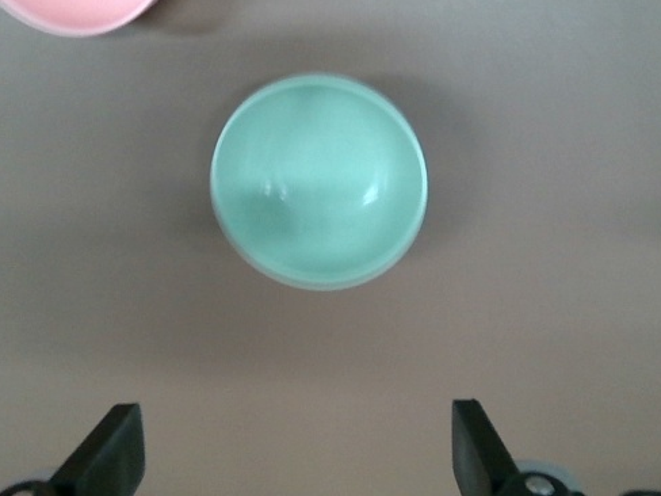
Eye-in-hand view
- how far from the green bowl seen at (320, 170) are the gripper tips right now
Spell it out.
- nine inches
